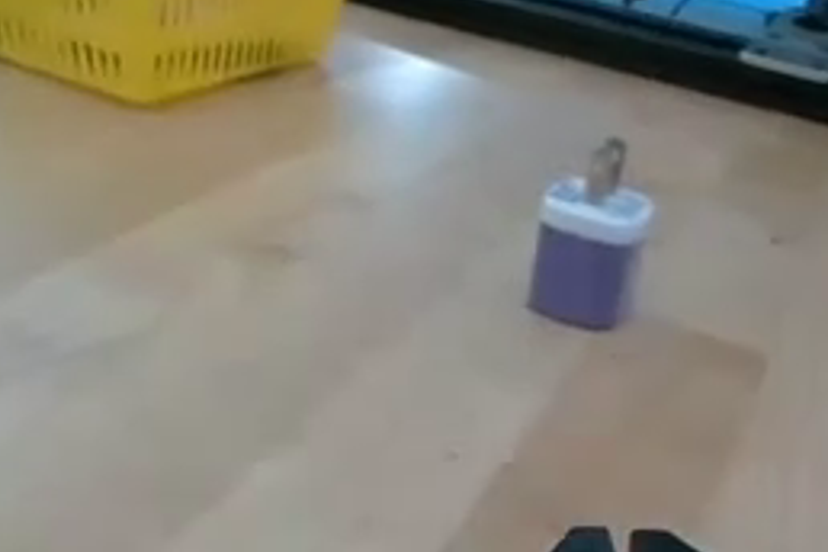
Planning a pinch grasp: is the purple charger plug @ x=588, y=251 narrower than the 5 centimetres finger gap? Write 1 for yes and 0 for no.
1
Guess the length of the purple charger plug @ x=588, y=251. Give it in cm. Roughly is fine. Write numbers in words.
six centimetres
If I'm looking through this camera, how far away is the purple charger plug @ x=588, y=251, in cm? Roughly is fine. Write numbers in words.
twenty-nine centimetres
